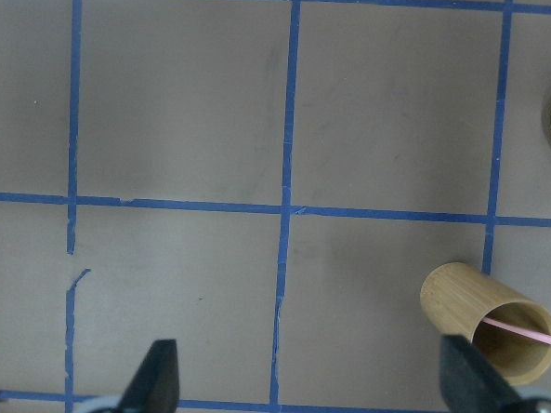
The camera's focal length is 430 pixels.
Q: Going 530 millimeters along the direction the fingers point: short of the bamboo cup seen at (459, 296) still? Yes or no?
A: No
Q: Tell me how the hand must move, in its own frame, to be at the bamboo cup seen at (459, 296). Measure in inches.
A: It's 6.7 inches to the right, 2.8 inches down and 10.1 inches forward.
